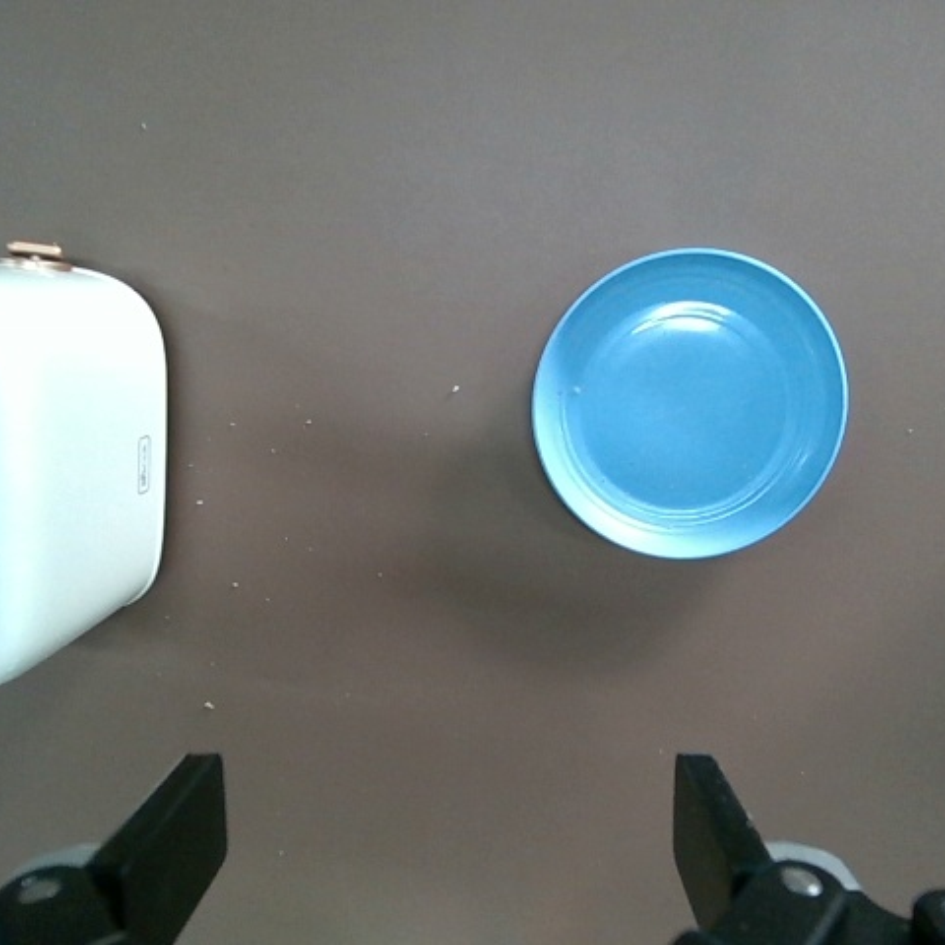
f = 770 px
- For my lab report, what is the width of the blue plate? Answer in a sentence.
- It measures about 0.198 metres.
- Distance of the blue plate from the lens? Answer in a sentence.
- I'd say 0.502 metres.
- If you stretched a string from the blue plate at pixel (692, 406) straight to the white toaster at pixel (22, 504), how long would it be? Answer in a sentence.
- They're about 0.390 metres apart.
